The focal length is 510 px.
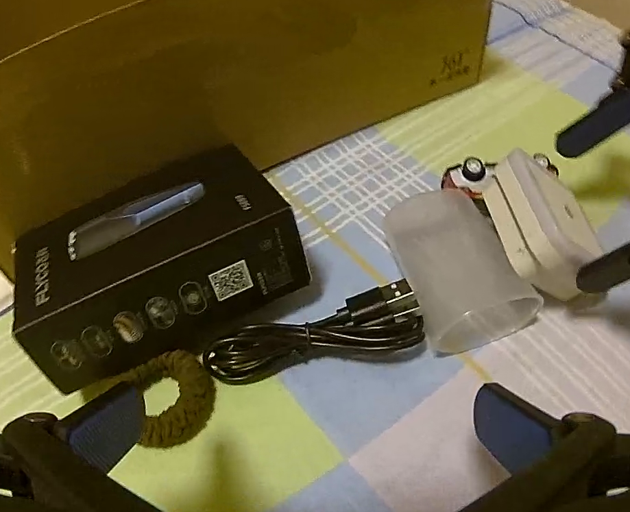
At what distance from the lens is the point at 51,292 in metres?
0.191

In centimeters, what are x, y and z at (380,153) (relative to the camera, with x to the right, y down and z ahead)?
(4.0, -6.2, 30.7)

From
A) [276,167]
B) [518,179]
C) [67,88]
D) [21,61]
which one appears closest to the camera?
[21,61]

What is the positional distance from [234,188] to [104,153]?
0.224 ft

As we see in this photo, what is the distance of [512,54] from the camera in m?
0.373

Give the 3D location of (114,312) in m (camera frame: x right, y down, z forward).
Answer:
(-0.081, 0.023, 0.195)

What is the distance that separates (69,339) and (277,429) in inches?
3.74

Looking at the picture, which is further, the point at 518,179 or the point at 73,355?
the point at 518,179

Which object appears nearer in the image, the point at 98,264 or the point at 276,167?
the point at 98,264

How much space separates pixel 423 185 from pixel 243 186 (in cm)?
11.5

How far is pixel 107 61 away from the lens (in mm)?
195

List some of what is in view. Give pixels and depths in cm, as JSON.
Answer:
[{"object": "frosted cup", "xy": [462, 280], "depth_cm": 21.5}, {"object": "table", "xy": [393, 445], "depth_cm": 20.1}, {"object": "open cardboard box", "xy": [202, 56], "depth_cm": 21.9}]

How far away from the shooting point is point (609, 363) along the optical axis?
0.213m

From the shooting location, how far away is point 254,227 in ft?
0.673

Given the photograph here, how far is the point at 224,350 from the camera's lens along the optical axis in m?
0.217

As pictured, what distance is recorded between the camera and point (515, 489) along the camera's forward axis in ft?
0.226

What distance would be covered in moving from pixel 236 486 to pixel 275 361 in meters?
0.058

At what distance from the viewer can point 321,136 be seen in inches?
11.93
